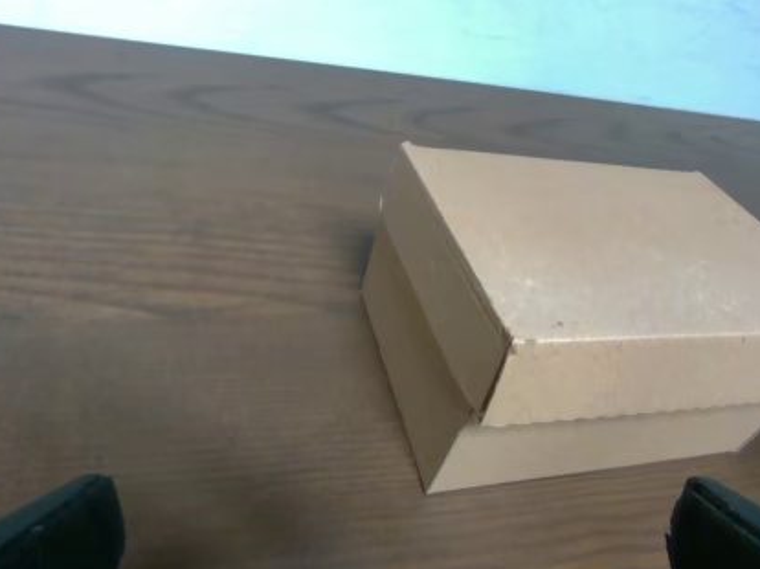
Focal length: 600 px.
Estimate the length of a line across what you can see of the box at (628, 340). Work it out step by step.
Physical size ≈ 15.6 cm
Endpoints: (604, 166), (645, 461)
Size in the image = √((645 − 604)² + (461 − 166)²) = 298 px
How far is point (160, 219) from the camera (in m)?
0.364
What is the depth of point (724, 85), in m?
0.757
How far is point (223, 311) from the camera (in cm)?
32.0
